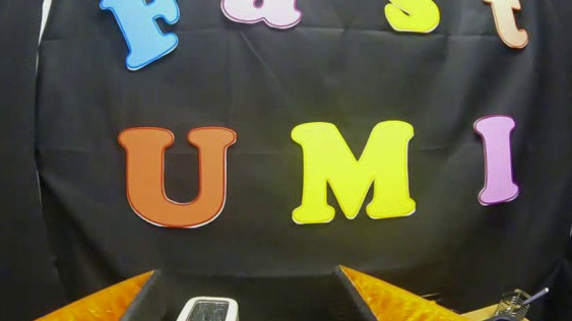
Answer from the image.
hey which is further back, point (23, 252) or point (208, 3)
point (208, 3)
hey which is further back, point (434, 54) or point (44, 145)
point (434, 54)
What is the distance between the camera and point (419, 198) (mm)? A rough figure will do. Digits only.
843
